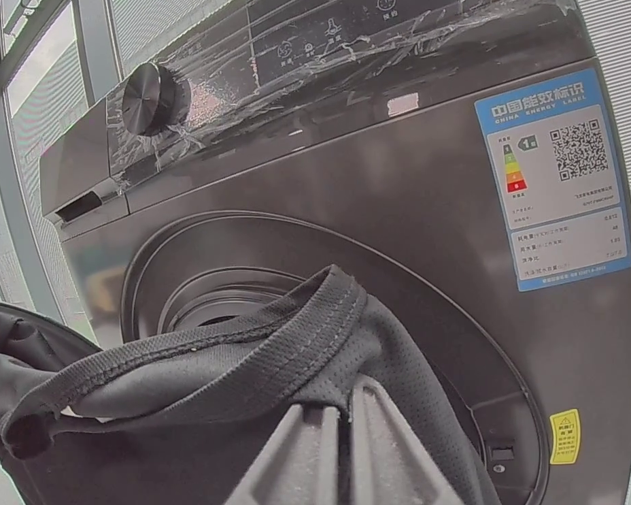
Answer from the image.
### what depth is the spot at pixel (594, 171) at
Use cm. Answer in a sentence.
Measured from the camera, the spot at pixel (594, 171) is 14.7 cm away.

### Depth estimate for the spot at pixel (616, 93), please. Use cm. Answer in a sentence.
The spot at pixel (616, 93) has a depth from the camera of 65.8 cm.

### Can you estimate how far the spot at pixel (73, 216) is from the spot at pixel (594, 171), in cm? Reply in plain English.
Straight-line distance, the spot at pixel (594, 171) to the spot at pixel (73, 216): 50.4 cm.

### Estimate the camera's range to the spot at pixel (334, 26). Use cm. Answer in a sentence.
The camera sees the spot at pixel (334, 26) at a depth of 17.5 cm.

